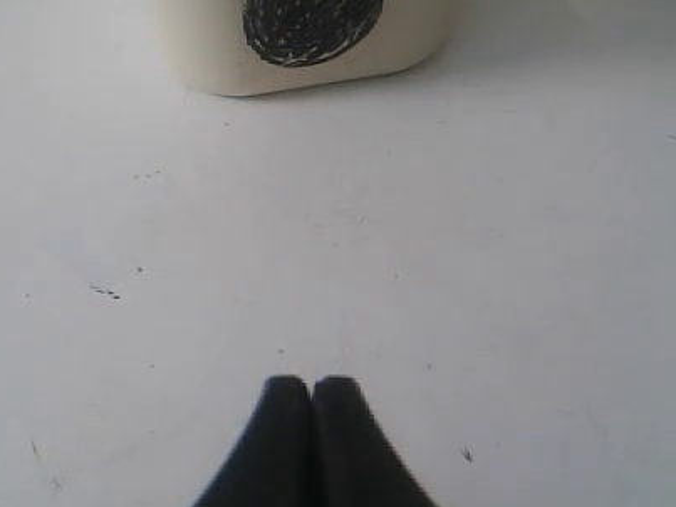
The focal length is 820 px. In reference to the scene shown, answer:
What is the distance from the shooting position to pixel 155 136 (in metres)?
0.390

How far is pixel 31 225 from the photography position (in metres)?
0.345

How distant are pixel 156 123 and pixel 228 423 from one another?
18.0cm

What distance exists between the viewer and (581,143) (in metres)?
0.386

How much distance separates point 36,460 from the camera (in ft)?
0.866

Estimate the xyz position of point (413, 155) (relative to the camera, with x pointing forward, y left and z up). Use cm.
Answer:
(38.0, -3.5, 4.5)

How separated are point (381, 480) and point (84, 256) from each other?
0.876ft

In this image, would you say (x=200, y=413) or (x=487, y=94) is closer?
(x=200, y=413)

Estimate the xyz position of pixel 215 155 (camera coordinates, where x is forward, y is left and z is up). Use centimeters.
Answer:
(38.0, 5.7, 4.6)

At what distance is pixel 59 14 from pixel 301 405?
1.432ft

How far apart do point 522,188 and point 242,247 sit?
12.5cm

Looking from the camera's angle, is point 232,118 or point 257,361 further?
point 232,118

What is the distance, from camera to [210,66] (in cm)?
39.3

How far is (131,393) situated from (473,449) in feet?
0.379

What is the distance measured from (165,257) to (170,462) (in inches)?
3.72

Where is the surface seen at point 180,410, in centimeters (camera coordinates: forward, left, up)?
(27.8, 5.3, -5.3)

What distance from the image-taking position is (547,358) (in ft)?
0.968

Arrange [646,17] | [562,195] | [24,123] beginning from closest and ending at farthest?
[562,195] < [24,123] < [646,17]

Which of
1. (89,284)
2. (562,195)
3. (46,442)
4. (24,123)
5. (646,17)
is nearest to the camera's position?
(46,442)

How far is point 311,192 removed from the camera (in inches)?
14.18

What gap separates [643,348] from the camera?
29.9cm

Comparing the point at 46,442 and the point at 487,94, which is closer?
the point at 46,442

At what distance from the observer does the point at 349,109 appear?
40.5cm
